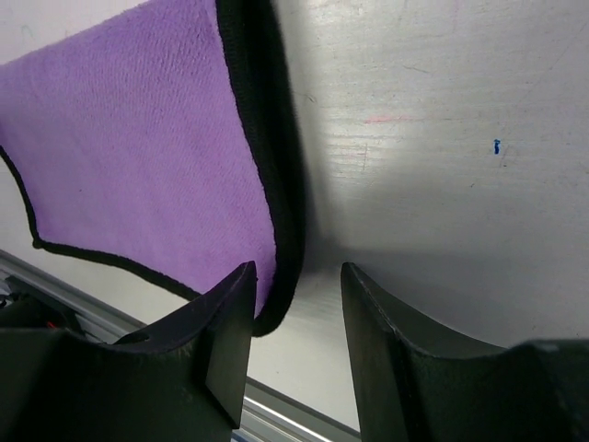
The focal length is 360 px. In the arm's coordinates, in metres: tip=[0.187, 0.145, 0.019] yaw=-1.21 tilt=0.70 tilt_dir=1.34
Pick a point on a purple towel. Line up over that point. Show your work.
Purple towel: at (140, 135)
Going straight down, the gripper lands at: (298, 270)
Offset right in the image ≈ -0.096 m
Offset up in the image ≈ 0.041 m
Image right, in the arm's axes = (cos(yaw), sin(yaw)) = (cos(-1.21), sin(-1.21)) = (0.353, -0.936)
Image up, in the arm's axes = (-sin(yaw), cos(yaw)) = (0.936, 0.353)
Move = offset right × image right + offset up × image up = -0.096 × (0.353, -0.936) + 0.041 × (0.936, 0.353) = (0.004, 0.104) m
New position = tip + move = (0.187, 0.145) + (0.004, 0.104) = (0.191, 0.249) m
Length of the move = √(0.004² + 0.104²) = 0.104 m
Lined up before the move (within 0.02 m)? 0.104 ≥ 0.02, so no
